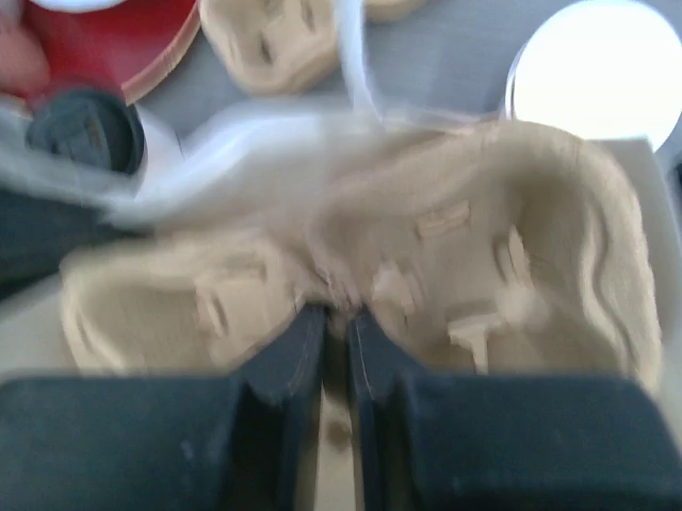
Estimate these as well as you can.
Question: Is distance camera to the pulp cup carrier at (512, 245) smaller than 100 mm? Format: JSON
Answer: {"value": false}

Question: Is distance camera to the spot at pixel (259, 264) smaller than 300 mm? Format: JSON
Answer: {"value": true}

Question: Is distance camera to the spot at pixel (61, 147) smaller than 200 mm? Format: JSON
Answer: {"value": false}

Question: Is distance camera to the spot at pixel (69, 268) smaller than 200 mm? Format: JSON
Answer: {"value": true}

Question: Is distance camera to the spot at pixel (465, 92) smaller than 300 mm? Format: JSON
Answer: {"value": false}

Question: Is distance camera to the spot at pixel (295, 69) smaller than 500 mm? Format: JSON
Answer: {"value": true}

